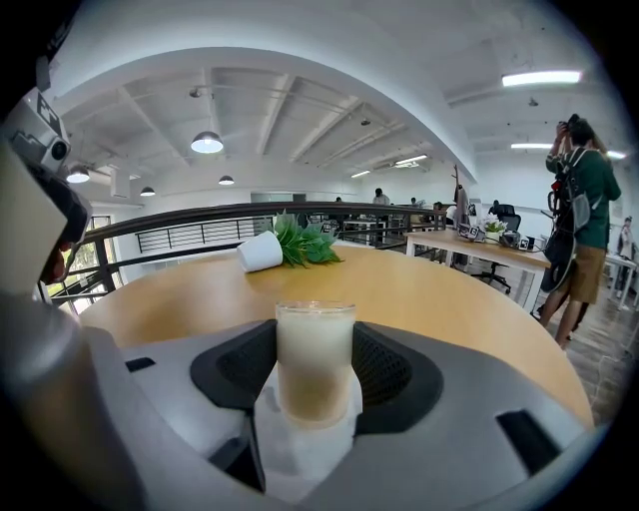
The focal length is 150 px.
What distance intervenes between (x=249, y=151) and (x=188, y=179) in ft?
8.619

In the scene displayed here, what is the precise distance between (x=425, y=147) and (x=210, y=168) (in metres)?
7.681

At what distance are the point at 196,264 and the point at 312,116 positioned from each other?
457.0 centimetres

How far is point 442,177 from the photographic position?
13.366 ft

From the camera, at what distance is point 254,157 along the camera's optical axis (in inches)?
201.96

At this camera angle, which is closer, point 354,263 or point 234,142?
point 354,263

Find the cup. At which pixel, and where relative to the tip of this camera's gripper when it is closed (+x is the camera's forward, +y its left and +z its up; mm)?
(315,350), offset (-32, -6, -2)

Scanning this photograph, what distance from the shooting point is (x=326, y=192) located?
599.2cm

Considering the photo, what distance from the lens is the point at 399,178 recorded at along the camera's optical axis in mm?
5359

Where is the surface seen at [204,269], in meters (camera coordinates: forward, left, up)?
(0.402, 0.352, -0.058)

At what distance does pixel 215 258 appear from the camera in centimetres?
51.7

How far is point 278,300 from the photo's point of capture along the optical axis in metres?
0.260

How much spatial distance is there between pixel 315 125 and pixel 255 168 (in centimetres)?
294.7

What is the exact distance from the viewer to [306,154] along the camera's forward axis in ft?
17.053

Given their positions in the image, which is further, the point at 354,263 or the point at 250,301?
the point at 354,263

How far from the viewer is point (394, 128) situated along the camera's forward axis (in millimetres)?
2969

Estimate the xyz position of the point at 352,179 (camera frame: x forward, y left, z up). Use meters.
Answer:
(5.845, -1.492, 3.023)

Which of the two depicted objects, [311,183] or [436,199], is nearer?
[436,199]
